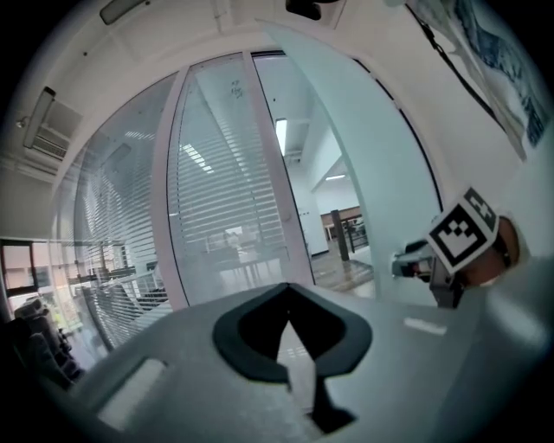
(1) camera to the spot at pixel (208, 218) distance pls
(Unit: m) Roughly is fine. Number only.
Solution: 0.4
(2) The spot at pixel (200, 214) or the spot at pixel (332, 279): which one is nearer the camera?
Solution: spot at pixel (200, 214)
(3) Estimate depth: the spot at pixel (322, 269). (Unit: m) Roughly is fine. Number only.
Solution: 2.4
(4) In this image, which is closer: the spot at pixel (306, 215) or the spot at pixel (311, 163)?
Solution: spot at pixel (311, 163)
